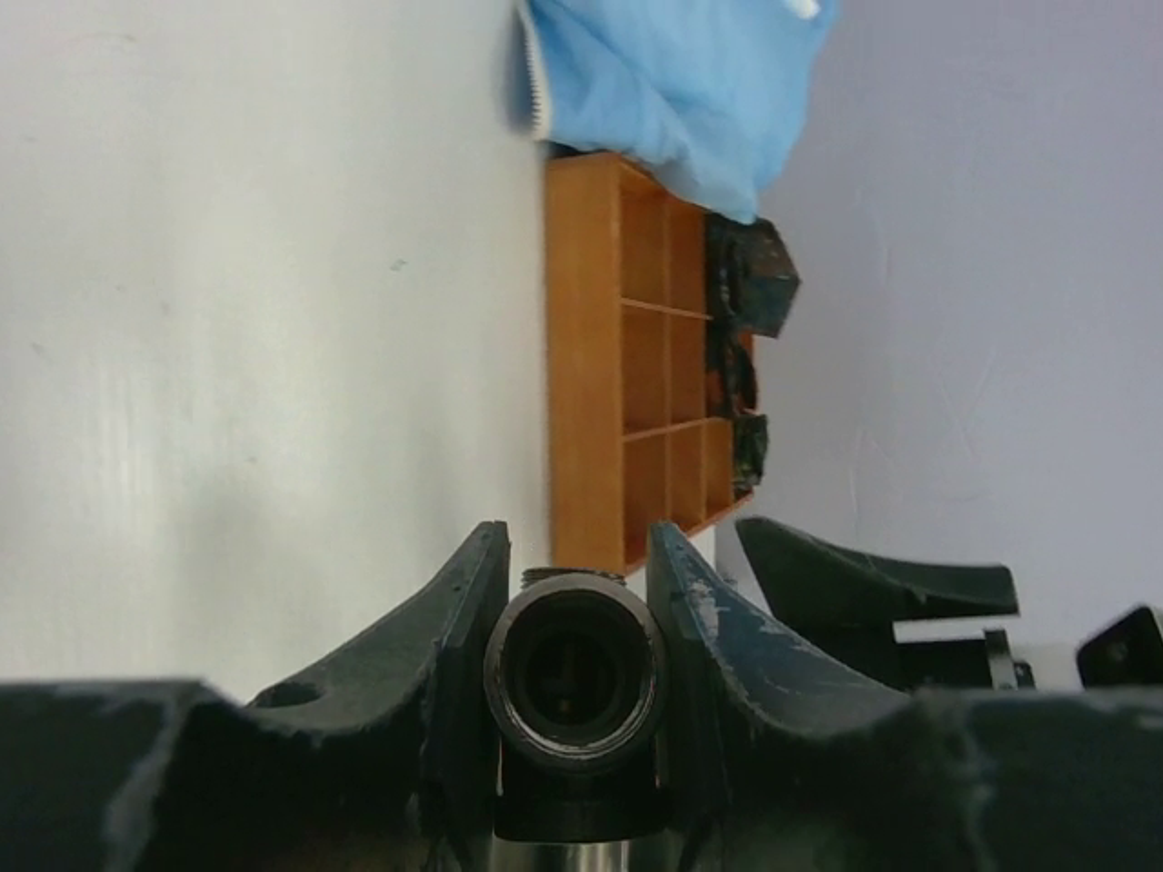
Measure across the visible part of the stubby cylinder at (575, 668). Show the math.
Physical size ≈ 2.8 cm
Edges: (575, 573), (575, 772)
Size in the image = 772 − 573 = 199 px
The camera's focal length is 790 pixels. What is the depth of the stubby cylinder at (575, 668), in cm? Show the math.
Depth = focal length × physical size / size in the image = 790 × 2.8 / 199 = 11.1 cm
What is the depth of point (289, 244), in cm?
30.2
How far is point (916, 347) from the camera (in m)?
0.814
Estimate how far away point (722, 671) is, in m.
0.079
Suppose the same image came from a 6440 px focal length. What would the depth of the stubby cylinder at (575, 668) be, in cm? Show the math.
Depth = focal length × physical size / size in the image = 6440 × 2.8 / 199 = 90.6 cm
